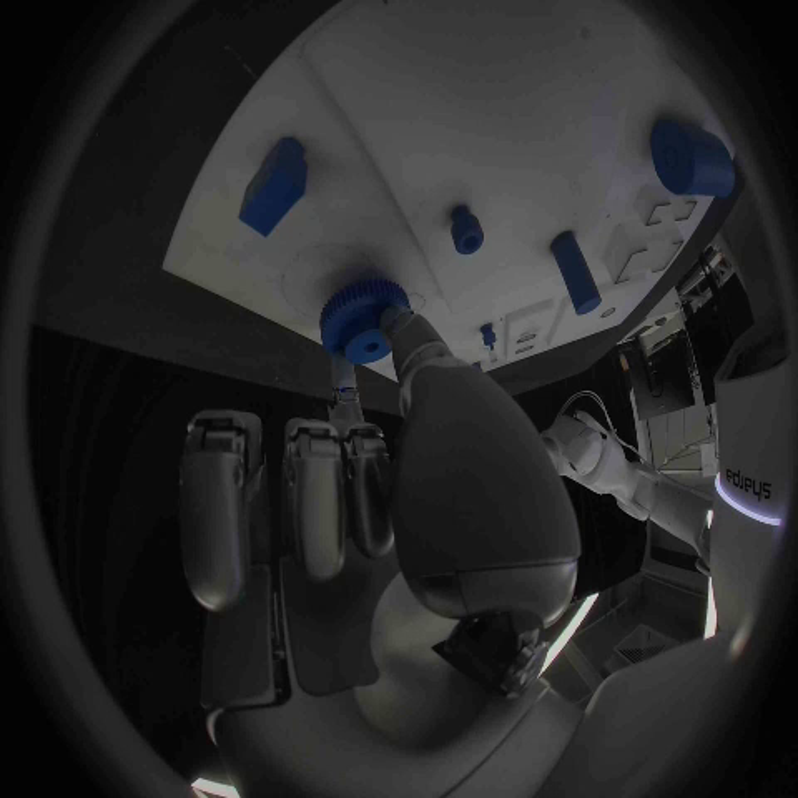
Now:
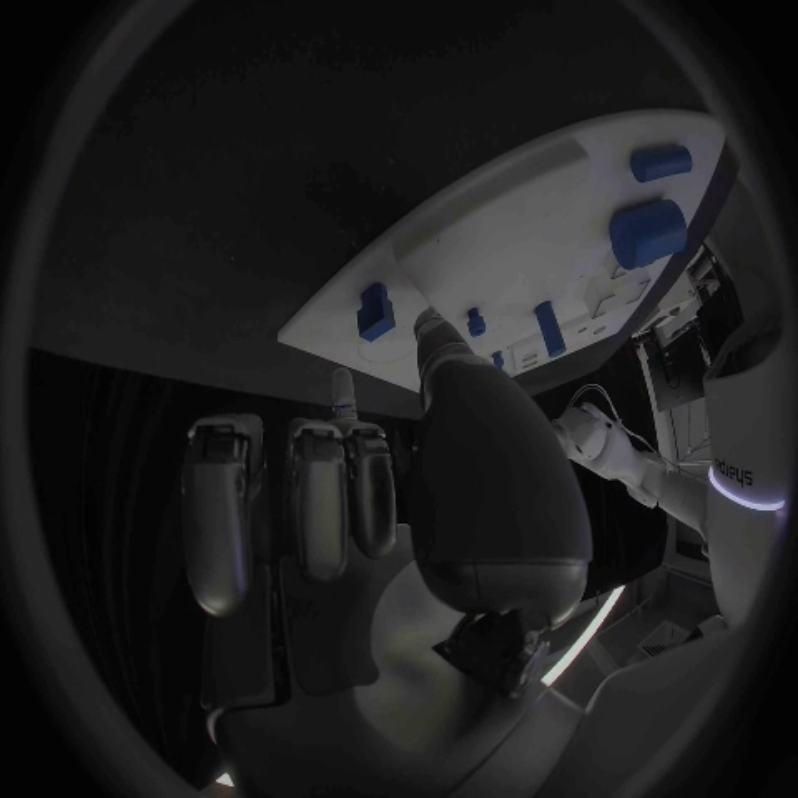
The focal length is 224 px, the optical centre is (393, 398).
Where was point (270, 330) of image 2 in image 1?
[158, 254]
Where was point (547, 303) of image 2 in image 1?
[570, 234]
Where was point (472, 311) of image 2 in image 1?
[461, 212]
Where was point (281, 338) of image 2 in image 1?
[170, 265]
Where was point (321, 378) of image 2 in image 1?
[248, 342]
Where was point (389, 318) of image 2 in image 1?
[297, 180]
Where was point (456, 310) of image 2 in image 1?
[432, 204]
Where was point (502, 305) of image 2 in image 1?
[509, 216]
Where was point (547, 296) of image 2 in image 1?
[570, 224]
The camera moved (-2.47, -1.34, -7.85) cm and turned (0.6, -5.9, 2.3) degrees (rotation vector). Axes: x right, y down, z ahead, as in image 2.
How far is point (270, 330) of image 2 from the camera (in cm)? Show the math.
Match in image 1: (158, 254)
Lens distortion: too large to triangulate
Estimated depth ≈ 16.5 cm
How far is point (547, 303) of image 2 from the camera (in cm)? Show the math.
Match in image 1: (570, 234)
Lens distortion: too large to triangulate
Estimated depth ≈ 16.1 cm
